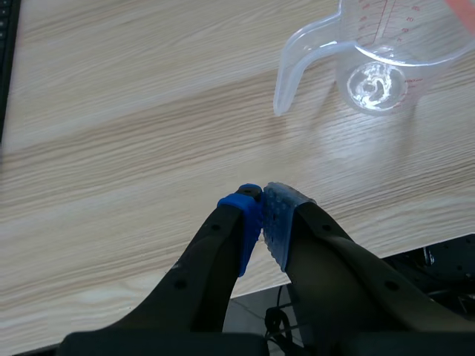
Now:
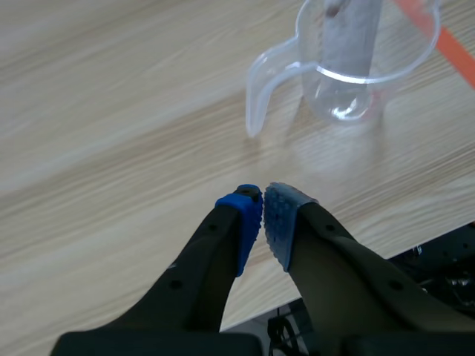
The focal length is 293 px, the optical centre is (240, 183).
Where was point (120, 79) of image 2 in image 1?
[155, 46]
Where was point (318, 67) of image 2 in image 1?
[355, 45]
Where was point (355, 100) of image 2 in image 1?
[389, 90]
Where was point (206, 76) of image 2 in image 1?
[240, 52]
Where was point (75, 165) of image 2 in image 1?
[102, 124]
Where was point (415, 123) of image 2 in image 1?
[448, 121]
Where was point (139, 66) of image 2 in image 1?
[175, 35]
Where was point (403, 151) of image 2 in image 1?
[431, 148]
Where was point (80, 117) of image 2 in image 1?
[112, 79]
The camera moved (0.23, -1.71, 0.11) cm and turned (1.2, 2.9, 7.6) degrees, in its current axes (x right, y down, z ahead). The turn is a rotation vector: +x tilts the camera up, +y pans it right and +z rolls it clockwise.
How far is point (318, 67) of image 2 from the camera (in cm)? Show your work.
Match in image 1: (355, 45)
Lens distortion: small
With the camera's turn undone = (355, 45) rotated by (-1.2, -2.9, -7.6) degrees = (319, 42)
Shift in y = 42 − 67 = -25 px
Pixels from centre = 42 − 183 = -141 px
Depth = (focal length × move down − pixels from centre × move ahead) ÷ shift = (293 × (-1.71) − (-141) × 0.11) ÷ (-25) = (-501.03 − (-15.51)) ÷ (-25) = -485.52 ÷ (-25) = 19.4 cm
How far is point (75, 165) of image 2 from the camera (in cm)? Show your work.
Match in image 1: (102, 124)
Lens distortion: small
With the camera's turn undone = (102, 124) rotated by (-1.2, -2.9, -7.6) degrees = (78, 149)
Shift in y = 149 − 165 = -16 px
Pixels from centre = 149 − 183 = -34 px
Depth = (focal length × move down − pixels from centre × move ahead) ÷ shift = (293 × (-1.71) − (-34) × 0.11) ÷ (-16) = (-501.03 − (-3.74)) ÷ (-16) = -497.29 ÷ (-16) = 31.1 cm
